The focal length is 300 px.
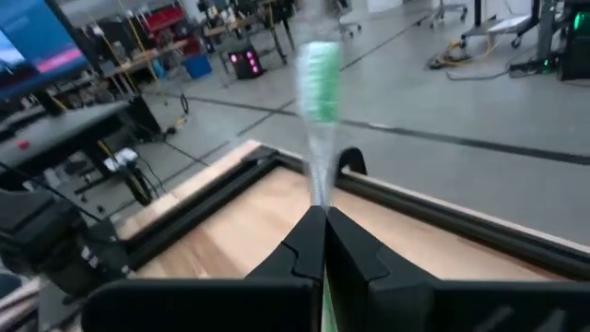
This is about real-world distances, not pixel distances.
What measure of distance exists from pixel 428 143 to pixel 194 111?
3284mm

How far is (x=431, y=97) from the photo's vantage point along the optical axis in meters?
2.547

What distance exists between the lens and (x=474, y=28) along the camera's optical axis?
320.2cm

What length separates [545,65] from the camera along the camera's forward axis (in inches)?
91.71

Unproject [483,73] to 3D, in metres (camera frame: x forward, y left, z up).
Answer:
(2.614, -1.661, 0.826)

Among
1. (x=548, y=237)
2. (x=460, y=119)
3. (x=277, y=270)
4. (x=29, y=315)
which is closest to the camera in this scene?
(x=277, y=270)

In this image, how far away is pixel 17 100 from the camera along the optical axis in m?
0.813

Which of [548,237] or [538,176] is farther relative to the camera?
[538,176]

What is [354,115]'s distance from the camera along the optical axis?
271.6 cm

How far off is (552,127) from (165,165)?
3.093 meters

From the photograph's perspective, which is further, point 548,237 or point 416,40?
point 416,40

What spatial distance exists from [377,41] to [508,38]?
175.1 centimetres

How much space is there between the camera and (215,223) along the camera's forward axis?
501 millimetres

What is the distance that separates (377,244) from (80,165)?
3.934 meters

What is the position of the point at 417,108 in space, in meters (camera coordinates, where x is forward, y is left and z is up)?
(2.477, -1.014, 0.488)

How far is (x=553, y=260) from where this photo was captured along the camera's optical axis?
0.273 metres

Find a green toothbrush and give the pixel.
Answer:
(317, 101)

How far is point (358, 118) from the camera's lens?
2.640m
